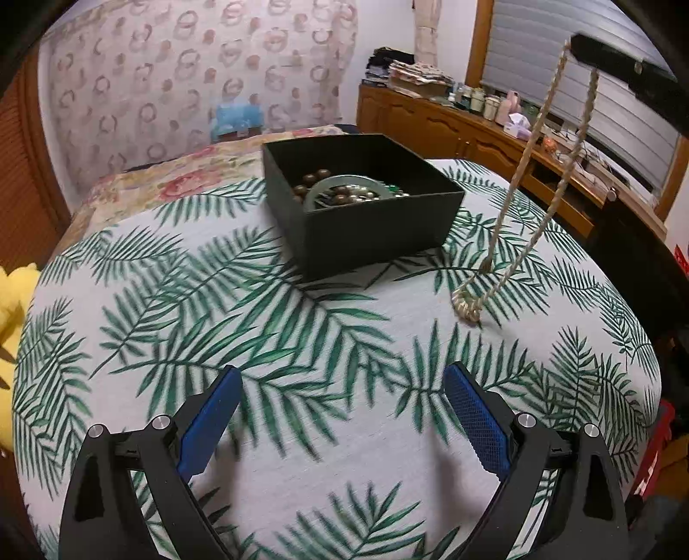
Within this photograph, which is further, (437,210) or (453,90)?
(453,90)

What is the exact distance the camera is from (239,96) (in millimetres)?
1370

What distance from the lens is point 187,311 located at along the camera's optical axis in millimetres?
154

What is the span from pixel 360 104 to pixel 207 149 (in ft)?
4.523

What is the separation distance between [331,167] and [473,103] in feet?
5.504

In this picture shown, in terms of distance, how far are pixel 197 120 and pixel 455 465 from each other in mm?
2092

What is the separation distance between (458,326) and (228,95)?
2018 millimetres

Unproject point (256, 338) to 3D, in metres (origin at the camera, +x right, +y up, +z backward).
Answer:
(-0.052, -0.027, -0.149)

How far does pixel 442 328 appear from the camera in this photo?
16.5 centimetres

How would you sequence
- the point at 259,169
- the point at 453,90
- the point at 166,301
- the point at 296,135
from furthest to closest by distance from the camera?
1. the point at 453,90
2. the point at 296,135
3. the point at 259,169
4. the point at 166,301

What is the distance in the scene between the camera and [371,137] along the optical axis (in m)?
0.236

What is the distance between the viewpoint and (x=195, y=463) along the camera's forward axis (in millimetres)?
61

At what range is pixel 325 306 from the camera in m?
0.168

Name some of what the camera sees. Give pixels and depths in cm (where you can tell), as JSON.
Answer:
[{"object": "black box", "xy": [366, 206], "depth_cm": 14.8}, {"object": "palm-leaf tablecloth", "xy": [257, 302], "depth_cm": 16.5}, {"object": "pearl necklace", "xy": [522, 180]}, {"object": "wooden sideboard", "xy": [496, 137], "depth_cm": 95.7}]

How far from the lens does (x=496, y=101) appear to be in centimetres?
104.7

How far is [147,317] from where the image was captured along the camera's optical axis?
147mm

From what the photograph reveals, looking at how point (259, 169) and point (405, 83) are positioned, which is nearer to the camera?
point (259, 169)

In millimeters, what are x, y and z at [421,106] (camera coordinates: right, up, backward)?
(470, 1135, -1271)
